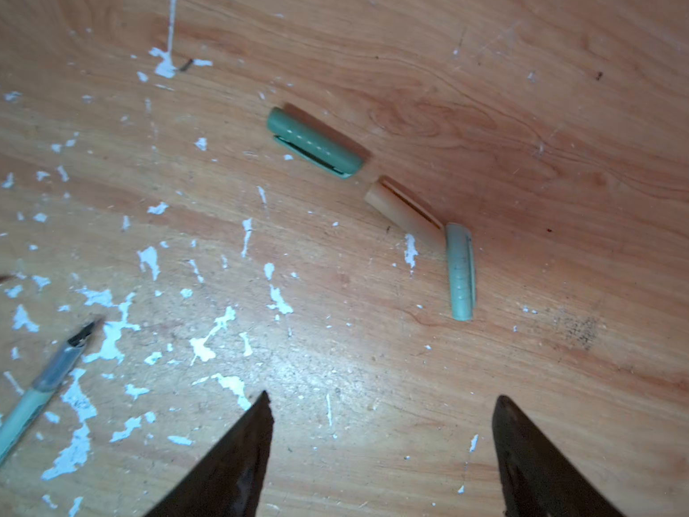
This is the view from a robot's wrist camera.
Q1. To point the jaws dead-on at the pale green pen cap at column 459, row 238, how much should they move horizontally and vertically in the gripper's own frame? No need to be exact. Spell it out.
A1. right: two inches and up: zero inches

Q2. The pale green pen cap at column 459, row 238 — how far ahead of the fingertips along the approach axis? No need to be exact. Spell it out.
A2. four inches

